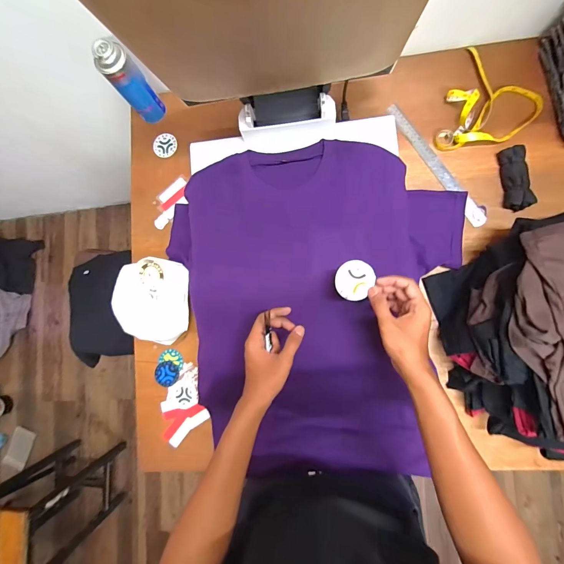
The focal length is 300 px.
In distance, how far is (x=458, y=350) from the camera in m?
0.568

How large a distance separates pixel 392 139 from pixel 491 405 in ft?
1.742

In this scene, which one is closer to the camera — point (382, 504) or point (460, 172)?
point (382, 504)

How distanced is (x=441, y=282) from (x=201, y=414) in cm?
60.1

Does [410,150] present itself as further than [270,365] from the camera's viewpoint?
Yes

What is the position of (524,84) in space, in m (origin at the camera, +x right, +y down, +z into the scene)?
(0.545, -0.444, 0.664)

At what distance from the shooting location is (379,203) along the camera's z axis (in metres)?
0.548

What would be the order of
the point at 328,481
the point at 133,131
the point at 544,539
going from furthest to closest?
the point at 544,539 > the point at 133,131 > the point at 328,481

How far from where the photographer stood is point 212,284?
0.588 metres

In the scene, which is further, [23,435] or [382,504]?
[23,435]

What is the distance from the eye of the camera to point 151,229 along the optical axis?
712 millimetres

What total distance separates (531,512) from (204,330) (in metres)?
1.646

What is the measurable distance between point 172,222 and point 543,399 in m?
0.775

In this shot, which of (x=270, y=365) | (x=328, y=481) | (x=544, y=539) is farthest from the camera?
(x=544, y=539)

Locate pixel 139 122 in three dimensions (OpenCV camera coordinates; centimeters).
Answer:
(-35.2, -39.4, 73.0)

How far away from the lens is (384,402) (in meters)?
0.681

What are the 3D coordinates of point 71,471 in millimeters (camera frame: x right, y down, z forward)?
(-1014, 912, 1425)

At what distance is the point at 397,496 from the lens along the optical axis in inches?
21.18

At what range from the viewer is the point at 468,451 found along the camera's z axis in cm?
36.2

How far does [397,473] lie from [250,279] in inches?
20.54

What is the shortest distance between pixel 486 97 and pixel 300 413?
0.802 m

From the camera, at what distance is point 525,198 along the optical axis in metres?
0.590

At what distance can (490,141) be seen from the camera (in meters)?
0.633
